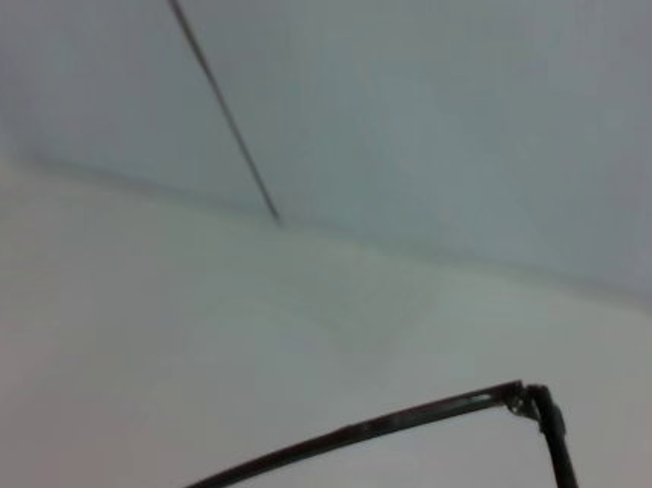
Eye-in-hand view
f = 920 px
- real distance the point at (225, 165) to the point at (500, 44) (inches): 10
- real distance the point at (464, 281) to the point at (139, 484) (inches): 8
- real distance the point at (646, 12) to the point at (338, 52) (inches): 7
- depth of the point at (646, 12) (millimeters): 336
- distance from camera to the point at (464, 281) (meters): 0.52
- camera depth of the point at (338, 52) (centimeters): 46
